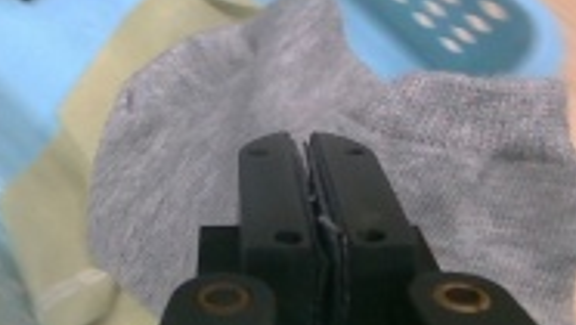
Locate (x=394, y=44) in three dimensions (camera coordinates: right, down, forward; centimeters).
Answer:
(4.6, -5.2, 29.7)

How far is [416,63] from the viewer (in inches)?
11.70

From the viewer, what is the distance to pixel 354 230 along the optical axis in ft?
0.267

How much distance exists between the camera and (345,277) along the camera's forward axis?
0.080 metres

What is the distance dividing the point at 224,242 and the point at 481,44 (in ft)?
0.629

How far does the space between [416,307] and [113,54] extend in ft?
0.806

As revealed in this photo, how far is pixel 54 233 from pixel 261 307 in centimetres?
22.6

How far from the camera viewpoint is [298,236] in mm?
82

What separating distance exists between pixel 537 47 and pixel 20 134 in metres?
0.213

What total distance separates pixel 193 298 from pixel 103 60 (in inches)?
9.40

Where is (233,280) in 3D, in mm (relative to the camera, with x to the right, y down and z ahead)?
(-6, 13, 74)

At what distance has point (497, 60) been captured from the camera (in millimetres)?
247

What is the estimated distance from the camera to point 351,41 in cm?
29.9

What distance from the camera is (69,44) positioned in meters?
0.295

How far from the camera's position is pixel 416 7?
0.273m

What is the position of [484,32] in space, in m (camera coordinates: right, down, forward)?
(0.070, -0.047, 0.247)

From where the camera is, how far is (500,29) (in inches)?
9.30

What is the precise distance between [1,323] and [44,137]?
8.8 cm
